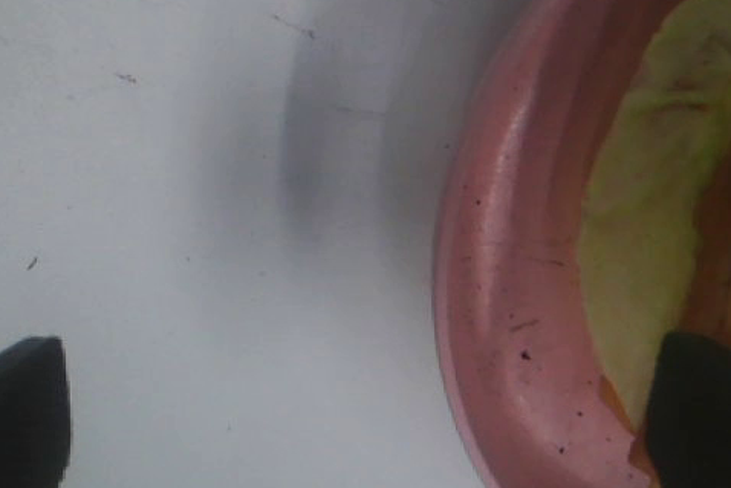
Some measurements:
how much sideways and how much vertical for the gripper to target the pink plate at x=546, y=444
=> 5.4 centimeters right; 7.1 centimeters down.
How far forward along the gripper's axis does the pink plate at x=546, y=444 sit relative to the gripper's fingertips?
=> 7.4 centimeters.
